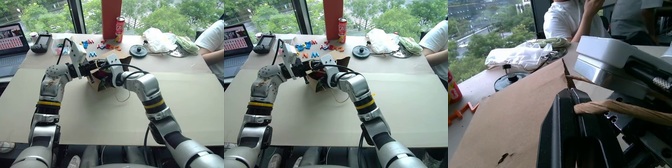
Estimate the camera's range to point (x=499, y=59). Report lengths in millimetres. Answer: 593 millimeters from the camera.
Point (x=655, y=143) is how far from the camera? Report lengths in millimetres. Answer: About 108 millimeters.
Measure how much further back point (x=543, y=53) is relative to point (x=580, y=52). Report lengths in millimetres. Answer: Point (x=543, y=53) sits 488 millimeters further back.
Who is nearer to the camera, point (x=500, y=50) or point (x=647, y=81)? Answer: Going with point (x=647, y=81).
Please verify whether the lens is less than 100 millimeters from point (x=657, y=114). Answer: yep
